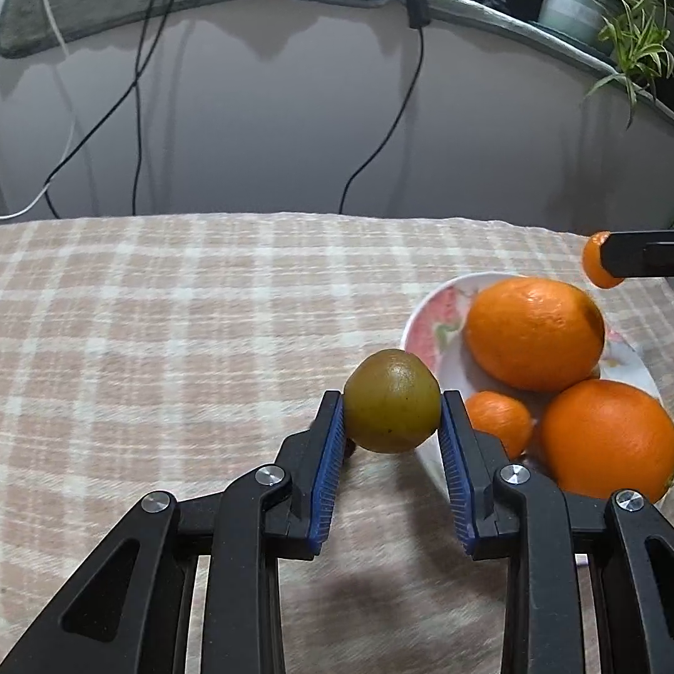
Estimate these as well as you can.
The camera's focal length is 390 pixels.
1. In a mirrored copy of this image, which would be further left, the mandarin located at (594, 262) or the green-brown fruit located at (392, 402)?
The mandarin.
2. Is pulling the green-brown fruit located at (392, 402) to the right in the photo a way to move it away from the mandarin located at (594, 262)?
No.
